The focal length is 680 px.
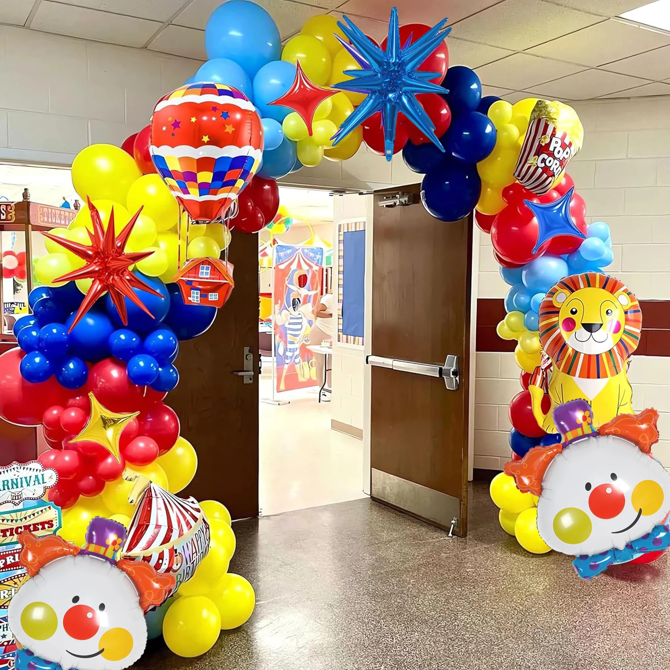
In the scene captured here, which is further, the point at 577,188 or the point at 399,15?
the point at 577,188

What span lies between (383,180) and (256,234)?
968 mm

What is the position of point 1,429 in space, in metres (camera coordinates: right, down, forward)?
(-1.37, 0.39, 2.79)

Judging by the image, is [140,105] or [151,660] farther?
[140,105]

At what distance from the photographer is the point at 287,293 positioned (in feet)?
25.1

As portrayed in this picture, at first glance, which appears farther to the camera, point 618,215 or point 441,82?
point 618,215

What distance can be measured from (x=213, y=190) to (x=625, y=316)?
187 centimetres

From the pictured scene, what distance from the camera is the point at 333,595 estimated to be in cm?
297

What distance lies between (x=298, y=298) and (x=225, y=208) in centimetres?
553

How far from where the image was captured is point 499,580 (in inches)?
123

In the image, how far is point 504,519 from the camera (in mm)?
3660

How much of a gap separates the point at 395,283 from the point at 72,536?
7.90 feet

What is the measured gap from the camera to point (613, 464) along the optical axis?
9.00 ft

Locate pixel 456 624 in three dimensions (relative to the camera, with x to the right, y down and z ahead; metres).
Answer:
(0.49, 1.16, 2.72)

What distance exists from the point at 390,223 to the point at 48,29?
2.05 metres

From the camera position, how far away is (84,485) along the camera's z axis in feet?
7.44

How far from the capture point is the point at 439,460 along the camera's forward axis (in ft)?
12.3

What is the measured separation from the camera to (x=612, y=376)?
2.97m

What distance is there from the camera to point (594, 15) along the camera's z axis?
2.86 metres

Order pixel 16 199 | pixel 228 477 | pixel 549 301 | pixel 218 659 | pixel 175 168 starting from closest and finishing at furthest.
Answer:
pixel 175 168 → pixel 218 659 → pixel 549 301 → pixel 228 477 → pixel 16 199

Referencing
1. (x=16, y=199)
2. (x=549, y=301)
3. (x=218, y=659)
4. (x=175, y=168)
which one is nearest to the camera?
(x=175, y=168)

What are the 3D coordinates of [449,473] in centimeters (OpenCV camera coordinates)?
(62, 75, 369)

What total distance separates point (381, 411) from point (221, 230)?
2.08 metres
